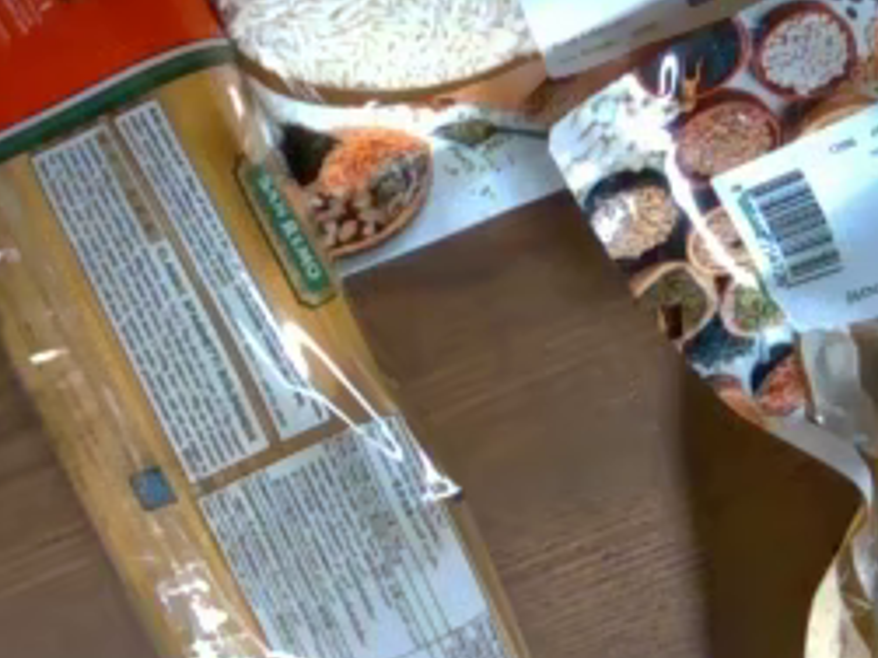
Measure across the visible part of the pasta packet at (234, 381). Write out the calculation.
Physical size ≈ 7.2 cm
Endpoints: (60, 461), (359, 324)
Apparent size = sqrt((359 - 60)^2 + (461 - 324)^2) = 329 px
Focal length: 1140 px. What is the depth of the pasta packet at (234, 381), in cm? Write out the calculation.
Distance = focal length * physical size / apparent size = 1140 * 7.2 / 329 = 24.9 cm
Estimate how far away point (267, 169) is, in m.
0.227
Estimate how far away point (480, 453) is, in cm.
28.0
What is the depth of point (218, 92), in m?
0.223
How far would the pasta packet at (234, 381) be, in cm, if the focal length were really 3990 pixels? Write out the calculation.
Distance = focal length * physical size / apparent size = 3990 * 7.2 / 329 = 87.3 cm
